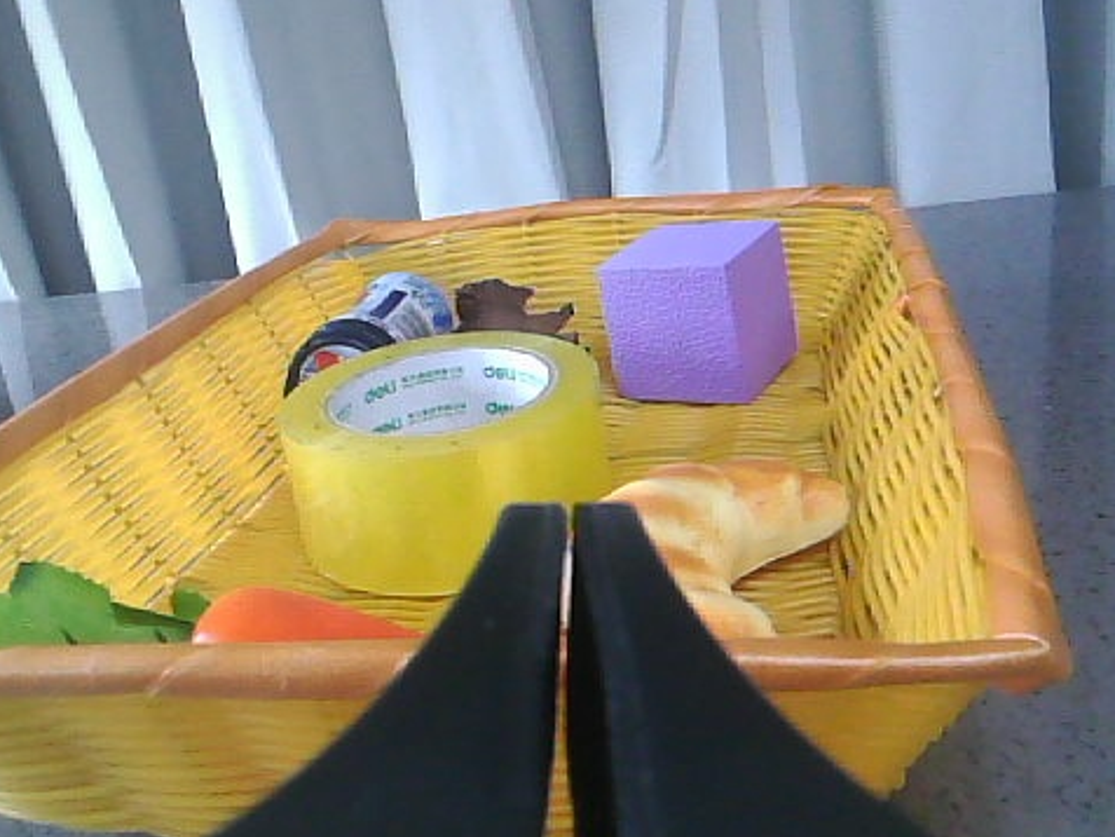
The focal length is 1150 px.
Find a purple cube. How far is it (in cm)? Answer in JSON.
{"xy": [701, 322], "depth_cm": 46.1}
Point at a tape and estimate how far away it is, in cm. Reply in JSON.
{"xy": [411, 439], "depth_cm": 35.7}
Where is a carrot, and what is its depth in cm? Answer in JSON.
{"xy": [249, 613], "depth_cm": 27.3}
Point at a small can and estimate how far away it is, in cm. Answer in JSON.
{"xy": [404, 308], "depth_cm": 50.8}
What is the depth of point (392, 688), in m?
0.08
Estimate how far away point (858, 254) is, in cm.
53.4
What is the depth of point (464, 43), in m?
0.74
